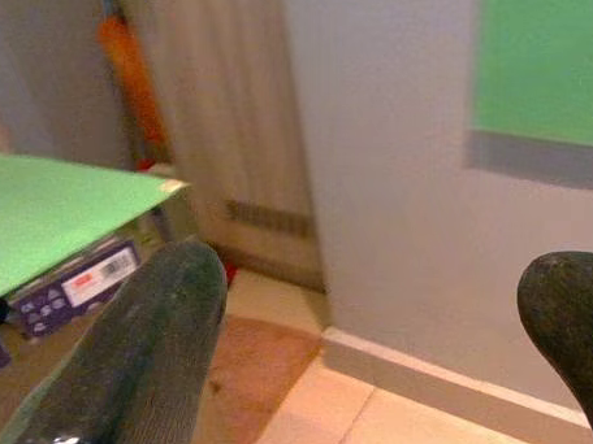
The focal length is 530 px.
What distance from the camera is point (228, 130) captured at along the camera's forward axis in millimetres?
1105

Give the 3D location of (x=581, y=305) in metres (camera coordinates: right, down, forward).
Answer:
(0.045, 0.013, 0.079)

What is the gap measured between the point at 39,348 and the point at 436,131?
51.6 centimetres

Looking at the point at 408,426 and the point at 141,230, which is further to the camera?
the point at 408,426

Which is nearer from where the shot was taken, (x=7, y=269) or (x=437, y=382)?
(x=7, y=269)

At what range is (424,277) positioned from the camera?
0.815 m

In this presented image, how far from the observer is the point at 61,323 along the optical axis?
523 millimetres

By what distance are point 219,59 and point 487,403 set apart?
0.787 metres

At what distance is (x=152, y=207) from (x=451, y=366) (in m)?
0.569

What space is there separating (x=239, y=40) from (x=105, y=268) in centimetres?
57.6

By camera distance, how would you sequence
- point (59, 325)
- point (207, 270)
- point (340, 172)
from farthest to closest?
point (340, 172), point (59, 325), point (207, 270)

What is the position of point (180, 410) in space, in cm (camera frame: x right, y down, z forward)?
(-1.6, 2.7, 7.5)

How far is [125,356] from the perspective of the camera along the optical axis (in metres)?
0.065

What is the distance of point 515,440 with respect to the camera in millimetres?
826

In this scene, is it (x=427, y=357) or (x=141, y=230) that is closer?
(x=141, y=230)

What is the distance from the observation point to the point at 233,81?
1.027m

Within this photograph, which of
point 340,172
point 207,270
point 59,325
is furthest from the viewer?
point 340,172

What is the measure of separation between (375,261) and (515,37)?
41.8cm

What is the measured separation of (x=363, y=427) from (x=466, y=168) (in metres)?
0.495

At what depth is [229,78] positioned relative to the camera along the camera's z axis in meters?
1.032

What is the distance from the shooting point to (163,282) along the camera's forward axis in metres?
0.081

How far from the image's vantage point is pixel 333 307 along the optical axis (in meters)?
0.968

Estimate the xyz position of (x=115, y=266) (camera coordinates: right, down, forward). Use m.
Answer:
(-0.185, 0.046, 0.550)
